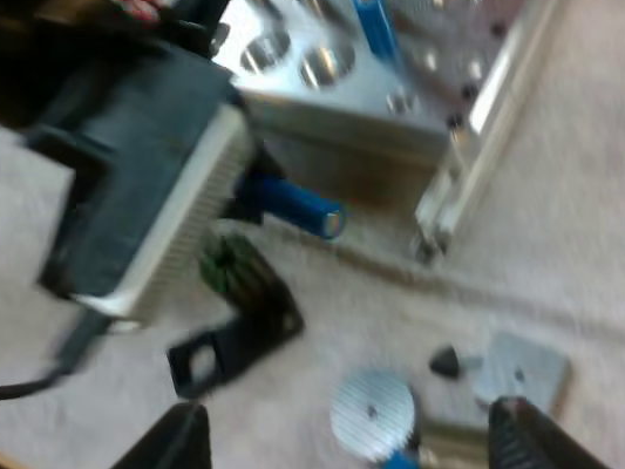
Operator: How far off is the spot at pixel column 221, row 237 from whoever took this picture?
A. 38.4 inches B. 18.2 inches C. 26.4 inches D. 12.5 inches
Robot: B
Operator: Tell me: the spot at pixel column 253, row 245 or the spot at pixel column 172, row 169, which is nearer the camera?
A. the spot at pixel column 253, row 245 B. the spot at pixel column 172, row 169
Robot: B
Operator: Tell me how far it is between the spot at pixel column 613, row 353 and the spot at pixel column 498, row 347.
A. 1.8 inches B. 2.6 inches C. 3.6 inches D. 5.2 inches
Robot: B
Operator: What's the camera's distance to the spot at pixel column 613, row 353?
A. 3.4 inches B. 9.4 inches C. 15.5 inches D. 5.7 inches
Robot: C
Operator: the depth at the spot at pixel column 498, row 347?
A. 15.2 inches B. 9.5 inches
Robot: A
